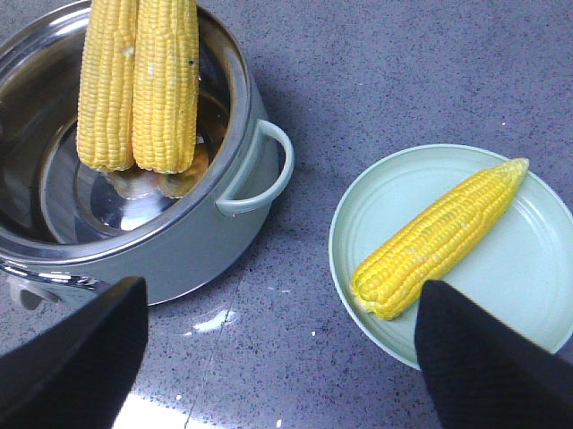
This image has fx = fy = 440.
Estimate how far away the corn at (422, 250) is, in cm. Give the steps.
Real size: about 18.3 cm
Edge pixels: (362, 304), (525, 159)
Size in the image = sqrt((525 - 362)^2 + (304 - 159)^2) = 218 px
Depth = focal length * real size / size in the image = 440 * 18.3 / 218 = 36.9 cm
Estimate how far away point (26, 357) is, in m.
0.077
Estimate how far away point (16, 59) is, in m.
0.373
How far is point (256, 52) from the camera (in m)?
0.517
